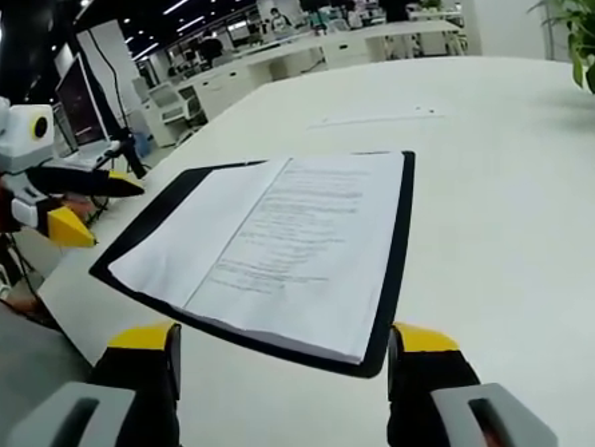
How far apart are the spot at column 416, row 355 and the folder at column 281, row 236 in real space, point to point?
A. 5.7 cm B. 25.2 cm C. 12.0 cm D. 52.7 cm
B
Depth to the folder at column 281, row 236, please.
A. 15.3 cm B. 31.9 cm C. 7.4 cm D. 66.3 cm
B
Find out if the spot at column 329, row 343 is farther than 46 cm from the camera
A. Yes B. No
B
How far from the camera would you say the spot at column 416, row 355 is?
A. 13.6 cm B. 7.4 cm C. 25.0 cm
B
Of the spot at column 309, row 12 and the spot at column 322, row 292, is the latter farther from the camera?
A. No B. Yes
A
Range to the spot at column 304, row 266?
A. 57.0 cm B. 27.3 cm
B
